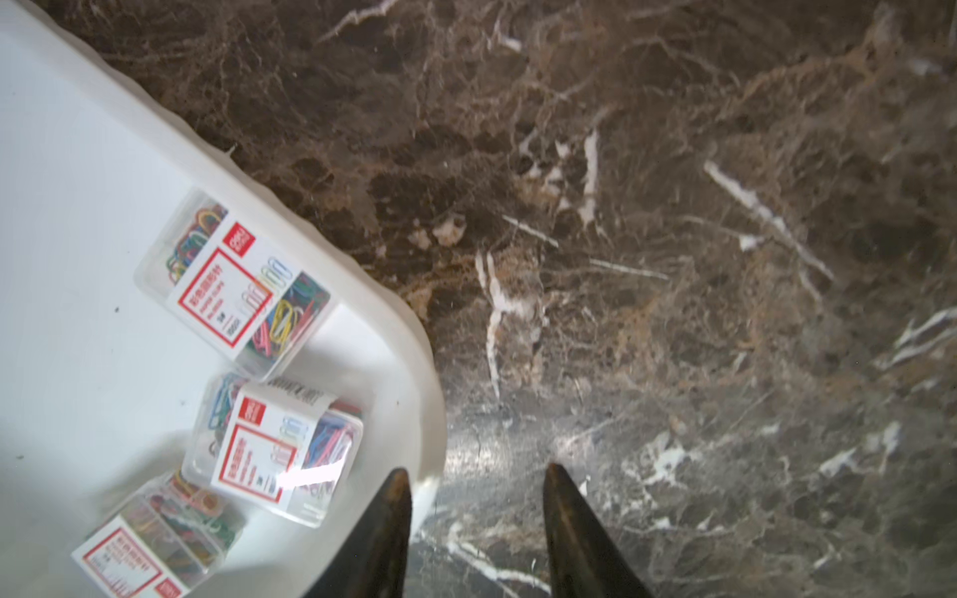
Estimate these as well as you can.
(1) Is the large shallow white plastic tray at (104,160) to the left of the tool center point of the end effector? Answer in JSON.
Solution: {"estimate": true}
(2) Is the label at (114,557) right of the claw? Answer in JSON.
Solution: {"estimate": false}
(3) The gripper should line up with the label at (114,557). Does that mean moving down or up in the image? Answer in JSON.
Solution: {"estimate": "down"}
